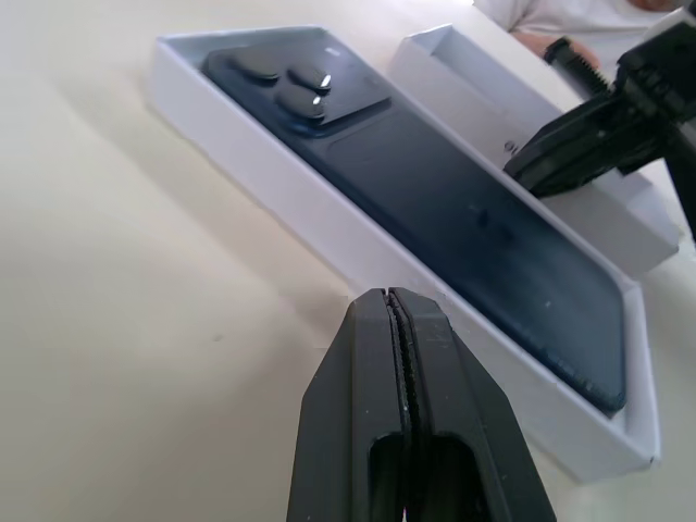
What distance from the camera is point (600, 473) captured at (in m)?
0.11

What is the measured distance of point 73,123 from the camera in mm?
121

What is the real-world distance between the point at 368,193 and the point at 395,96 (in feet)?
0.25

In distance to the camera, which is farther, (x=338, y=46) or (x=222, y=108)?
(x=338, y=46)

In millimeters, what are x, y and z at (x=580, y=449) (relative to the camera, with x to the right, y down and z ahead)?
(61, 49, 112)

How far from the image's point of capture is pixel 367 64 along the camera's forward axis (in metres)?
0.18

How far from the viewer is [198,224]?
11.8 centimetres

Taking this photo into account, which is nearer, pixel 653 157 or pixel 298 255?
pixel 298 255

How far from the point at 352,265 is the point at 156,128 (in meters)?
0.08

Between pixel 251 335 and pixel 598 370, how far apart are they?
0.10 m

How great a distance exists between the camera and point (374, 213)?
0.379 ft

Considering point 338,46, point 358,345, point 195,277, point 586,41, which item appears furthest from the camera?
point 586,41

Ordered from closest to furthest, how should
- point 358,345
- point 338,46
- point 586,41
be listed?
point 358,345
point 338,46
point 586,41

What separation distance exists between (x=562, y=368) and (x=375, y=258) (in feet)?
0.20

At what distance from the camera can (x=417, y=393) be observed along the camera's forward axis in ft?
0.20

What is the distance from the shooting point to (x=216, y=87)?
0.411ft

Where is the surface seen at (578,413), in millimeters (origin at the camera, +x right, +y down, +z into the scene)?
(59, 39, 109)

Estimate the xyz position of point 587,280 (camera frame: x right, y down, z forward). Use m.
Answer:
(0.089, 0.006, 0.158)

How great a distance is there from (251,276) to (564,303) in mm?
95

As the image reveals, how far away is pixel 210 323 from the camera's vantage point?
0.330ft

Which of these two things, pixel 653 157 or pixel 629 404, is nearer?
pixel 629 404

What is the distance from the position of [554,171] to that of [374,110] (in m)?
0.10

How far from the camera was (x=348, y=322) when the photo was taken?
3.12 inches
